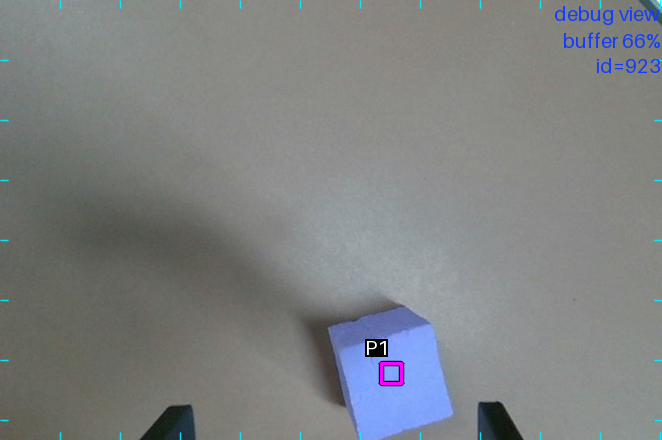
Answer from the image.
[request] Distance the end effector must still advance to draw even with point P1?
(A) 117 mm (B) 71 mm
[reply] A
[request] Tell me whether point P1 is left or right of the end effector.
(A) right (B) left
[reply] A
